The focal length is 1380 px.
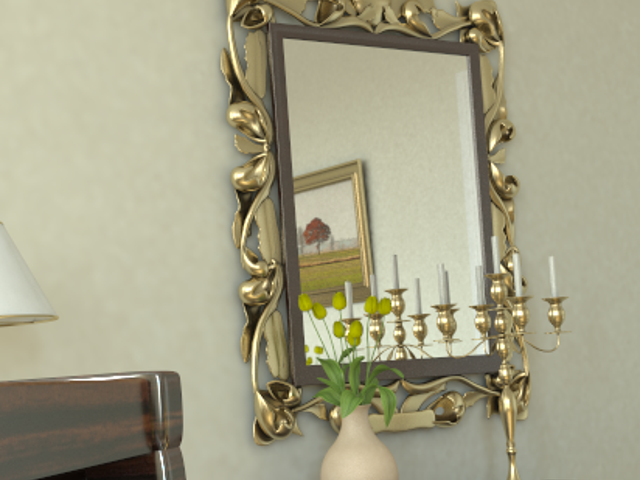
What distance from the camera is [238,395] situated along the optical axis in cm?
384

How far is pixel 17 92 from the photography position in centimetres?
355

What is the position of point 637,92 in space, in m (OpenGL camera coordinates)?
(1.12, 0.52, -5.02)

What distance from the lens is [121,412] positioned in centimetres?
81

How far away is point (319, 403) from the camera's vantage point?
13.0 ft

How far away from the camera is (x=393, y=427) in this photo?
4.11 m

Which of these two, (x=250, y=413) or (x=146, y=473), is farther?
(x=250, y=413)

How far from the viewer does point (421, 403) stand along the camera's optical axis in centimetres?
421

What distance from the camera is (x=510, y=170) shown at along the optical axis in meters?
4.59

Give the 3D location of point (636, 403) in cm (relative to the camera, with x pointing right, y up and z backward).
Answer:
(109, -57, -483)

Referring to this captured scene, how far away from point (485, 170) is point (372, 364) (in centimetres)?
79

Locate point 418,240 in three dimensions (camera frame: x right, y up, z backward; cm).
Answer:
(30, 0, -425)

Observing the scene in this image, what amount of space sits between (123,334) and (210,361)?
11.1 inches

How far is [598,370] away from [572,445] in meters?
0.29

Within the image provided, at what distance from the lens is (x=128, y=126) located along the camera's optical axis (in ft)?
12.3

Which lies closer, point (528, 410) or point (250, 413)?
point (250, 413)

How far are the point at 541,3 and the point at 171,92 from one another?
1.54m

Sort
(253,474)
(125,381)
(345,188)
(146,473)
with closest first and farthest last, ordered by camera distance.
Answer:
(125,381) → (146,473) → (253,474) → (345,188)

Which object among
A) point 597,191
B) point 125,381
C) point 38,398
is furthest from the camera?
point 597,191

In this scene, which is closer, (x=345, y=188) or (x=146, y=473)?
(x=146, y=473)

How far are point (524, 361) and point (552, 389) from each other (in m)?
0.20

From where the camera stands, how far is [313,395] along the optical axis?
400 cm

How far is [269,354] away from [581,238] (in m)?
1.39
